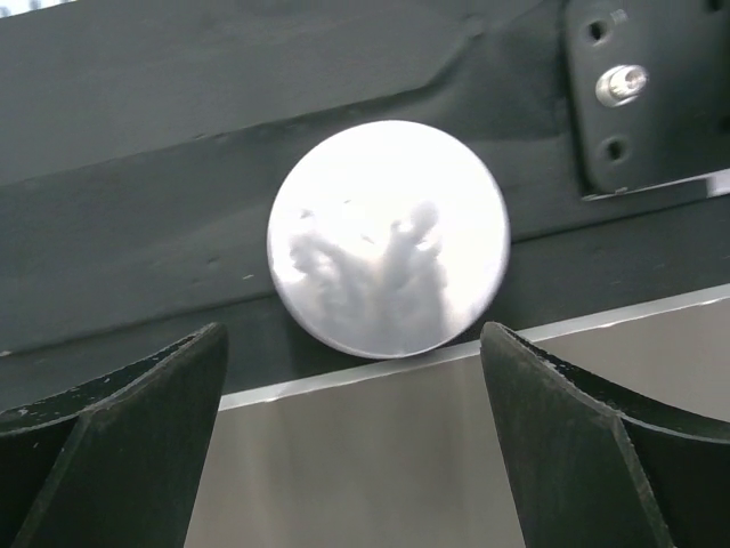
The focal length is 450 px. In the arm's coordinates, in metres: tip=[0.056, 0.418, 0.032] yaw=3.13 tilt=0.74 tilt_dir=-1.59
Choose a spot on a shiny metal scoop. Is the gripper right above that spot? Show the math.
Shiny metal scoop: pixel (389, 225)
Spot straight below the gripper: (354, 328)
Gap right in the picture ≈ 0.012 m
Gap up in the picture ≈ 0.037 m
Picture right, in the arm's axes = (cos(yaw), sin(yaw)) = (cos(3.13), sin(3.13)) = (-1.000, 0.012)
Picture up, in the arm's axes = (-sin(yaw), cos(yaw)) = (-0.012, -1.000)
Move = gap right * picture right + gap up * picture up = 0.012 * (-1.000, 0.012) + 0.037 * (-0.012, -1.000) = (-0.012, -0.037) m
Goal = tip + move = (0.056, 0.418) + (-0.012, -0.037) = (0.044, 0.381) m
Length of the move = sqrt((-0.012)^2 + (-0.037)^2) = 0.039 m
Lined up (within 0.02 m)? 0.039 >= 0.02, so no
